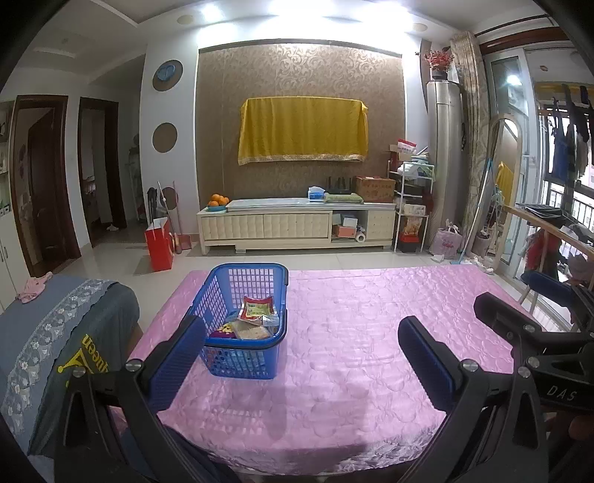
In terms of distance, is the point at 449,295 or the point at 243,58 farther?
the point at 243,58

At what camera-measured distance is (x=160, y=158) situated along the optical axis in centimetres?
186.8

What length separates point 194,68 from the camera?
1.54m

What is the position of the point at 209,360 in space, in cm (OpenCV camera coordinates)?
(-15.7, 19.3, 33.9)

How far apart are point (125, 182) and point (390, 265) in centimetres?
376.6

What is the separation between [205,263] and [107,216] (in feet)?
9.20

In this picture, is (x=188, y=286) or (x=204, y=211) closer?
(x=188, y=286)

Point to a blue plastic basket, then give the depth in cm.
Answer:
(252,268), 54.5 cm

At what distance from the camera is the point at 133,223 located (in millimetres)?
2921

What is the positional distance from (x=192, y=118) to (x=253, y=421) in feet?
7.71

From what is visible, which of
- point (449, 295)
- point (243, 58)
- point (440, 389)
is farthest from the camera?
point (243, 58)

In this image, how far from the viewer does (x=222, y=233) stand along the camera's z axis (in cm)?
188.8

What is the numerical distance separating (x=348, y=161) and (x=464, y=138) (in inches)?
49.73

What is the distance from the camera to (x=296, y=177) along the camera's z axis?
2094mm

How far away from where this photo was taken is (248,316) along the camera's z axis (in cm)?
46.3

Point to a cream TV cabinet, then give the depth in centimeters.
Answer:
(297, 222), 188.8 centimeters

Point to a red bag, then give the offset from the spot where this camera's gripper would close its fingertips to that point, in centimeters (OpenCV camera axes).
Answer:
(160, 245), offset (-112.1, -6.6, 144.1)

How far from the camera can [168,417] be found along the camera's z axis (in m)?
0.27

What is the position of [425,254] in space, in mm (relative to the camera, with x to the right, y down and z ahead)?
(1191, 54, 1934)

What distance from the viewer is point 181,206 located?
6.831ft
